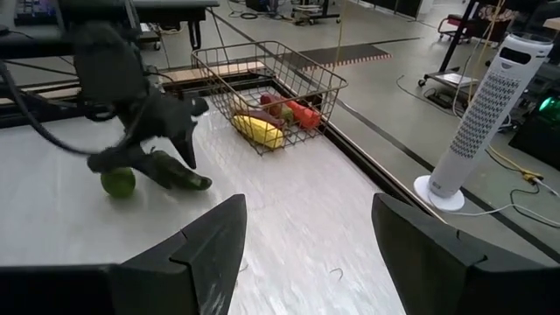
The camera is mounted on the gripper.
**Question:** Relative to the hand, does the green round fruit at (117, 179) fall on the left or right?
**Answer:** left

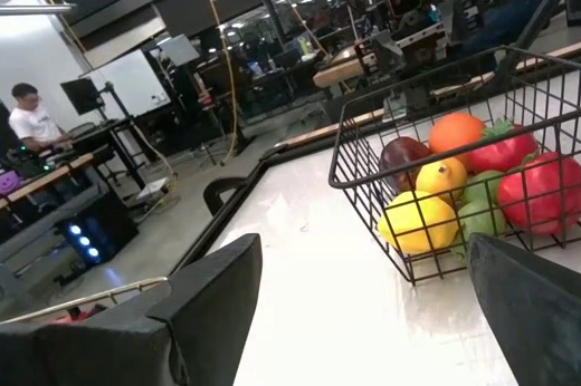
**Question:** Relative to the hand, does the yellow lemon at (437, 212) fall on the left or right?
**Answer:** right

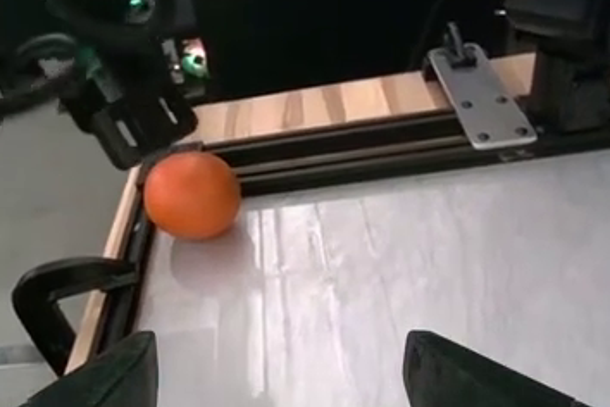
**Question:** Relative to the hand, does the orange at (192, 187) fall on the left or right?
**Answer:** left

